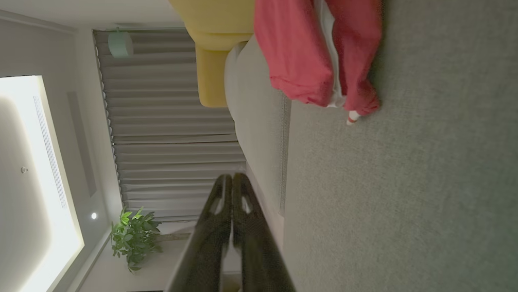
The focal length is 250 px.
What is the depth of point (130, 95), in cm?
359.2
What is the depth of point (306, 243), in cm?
29.9
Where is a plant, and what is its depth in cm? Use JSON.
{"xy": [134, 232], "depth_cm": 336.3}
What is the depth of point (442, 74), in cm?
12.1
